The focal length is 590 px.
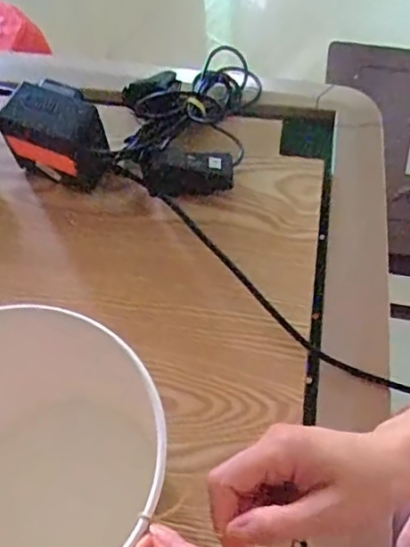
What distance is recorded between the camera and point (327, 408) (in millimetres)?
461

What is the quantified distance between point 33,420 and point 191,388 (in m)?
0.12

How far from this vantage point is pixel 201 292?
0.49m

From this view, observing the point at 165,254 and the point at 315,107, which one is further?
the point at 315,107

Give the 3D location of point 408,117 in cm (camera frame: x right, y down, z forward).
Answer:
(33.6, -25.6, 99.7)

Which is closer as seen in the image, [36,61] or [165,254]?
[165,254]

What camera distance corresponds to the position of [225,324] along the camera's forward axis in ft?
1.57

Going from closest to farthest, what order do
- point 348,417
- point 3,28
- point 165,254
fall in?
point 348,417 < point 165,254 < point 3,28

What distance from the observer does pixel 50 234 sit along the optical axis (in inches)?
20.90

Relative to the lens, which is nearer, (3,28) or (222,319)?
(222,319)

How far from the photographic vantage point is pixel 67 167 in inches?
20.41

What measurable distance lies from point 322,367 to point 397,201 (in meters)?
0.56

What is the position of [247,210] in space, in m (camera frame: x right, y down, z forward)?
(0.037, -0.055, 0.529)

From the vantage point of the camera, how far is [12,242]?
53.0 cm

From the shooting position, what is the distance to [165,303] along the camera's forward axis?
491 millimetres

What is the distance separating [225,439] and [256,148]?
272 millimetres

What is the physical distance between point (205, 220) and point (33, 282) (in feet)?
0.52

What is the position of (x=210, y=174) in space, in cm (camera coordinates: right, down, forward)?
(0.5, -8.6, 52.3)

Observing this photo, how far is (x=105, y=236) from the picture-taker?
528 millimetres

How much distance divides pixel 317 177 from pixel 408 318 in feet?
2.15

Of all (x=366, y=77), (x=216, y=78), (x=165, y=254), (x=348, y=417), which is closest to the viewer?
(x=348, y=417)

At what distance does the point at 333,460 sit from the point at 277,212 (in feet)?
0.89

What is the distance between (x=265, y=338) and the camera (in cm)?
46.9
